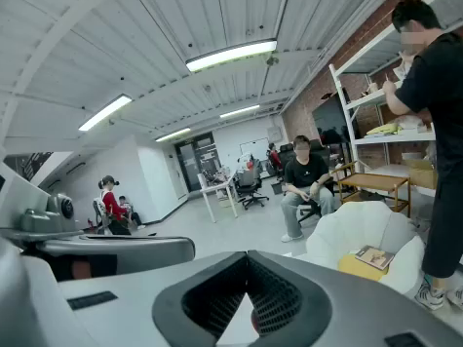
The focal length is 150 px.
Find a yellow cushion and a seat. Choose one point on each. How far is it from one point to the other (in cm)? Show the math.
Yellow cushion: pixel (350, 265), depth ≈ 82.4 cm
Seat: pixel (248, 181), depth ≈ 345.0 cm
Difference across the image ≈ 89.7 cm
Depth difference = 345.0 - 82.4 = 262.6 cm
Distance = √(difference across the image² + depth difference²) = √(89.7² + 262.6²) = 277.5 cm
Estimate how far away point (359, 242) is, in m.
0.964
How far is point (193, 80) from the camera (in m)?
2.353
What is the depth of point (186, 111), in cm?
386.9
